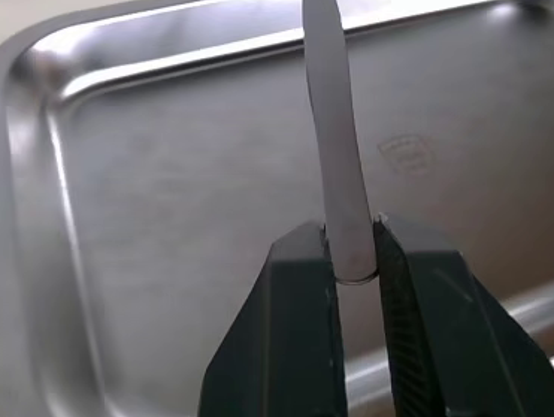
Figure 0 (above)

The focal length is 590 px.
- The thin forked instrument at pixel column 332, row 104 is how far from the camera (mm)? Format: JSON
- {"result_mm": 109}
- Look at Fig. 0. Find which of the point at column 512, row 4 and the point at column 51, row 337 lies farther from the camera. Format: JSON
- {"result": "point at column 512, row 4"}
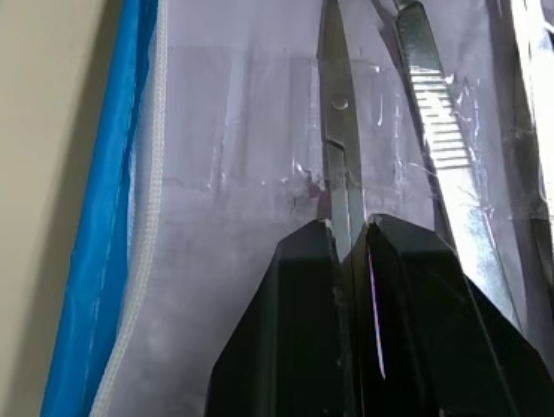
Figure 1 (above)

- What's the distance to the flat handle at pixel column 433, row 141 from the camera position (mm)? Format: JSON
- {"result_mm": 121}
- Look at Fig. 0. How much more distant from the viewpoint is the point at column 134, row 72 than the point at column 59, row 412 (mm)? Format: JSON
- {"result_mm": 109}
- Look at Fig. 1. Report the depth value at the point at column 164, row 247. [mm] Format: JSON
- {"result_mm": 114}
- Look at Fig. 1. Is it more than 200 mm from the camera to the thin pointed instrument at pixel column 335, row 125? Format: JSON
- {"result": false}
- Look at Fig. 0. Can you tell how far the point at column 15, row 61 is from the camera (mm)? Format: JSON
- {"result_mm": 239}
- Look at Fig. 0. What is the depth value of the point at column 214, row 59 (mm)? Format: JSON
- {"result_mm": 272}
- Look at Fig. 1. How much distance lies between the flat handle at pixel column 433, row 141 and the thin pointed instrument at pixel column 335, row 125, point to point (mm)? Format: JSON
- {"result_mm": 21}
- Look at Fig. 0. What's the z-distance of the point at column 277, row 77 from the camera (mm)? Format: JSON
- {"result_mm": 269}
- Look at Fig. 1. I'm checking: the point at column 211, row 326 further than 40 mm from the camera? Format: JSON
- {"result": true}
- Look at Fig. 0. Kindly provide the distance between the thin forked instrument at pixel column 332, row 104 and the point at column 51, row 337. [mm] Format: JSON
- {"result_mm": 113}
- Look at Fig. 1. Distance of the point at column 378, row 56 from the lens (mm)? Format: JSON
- {"result_mm": 127}
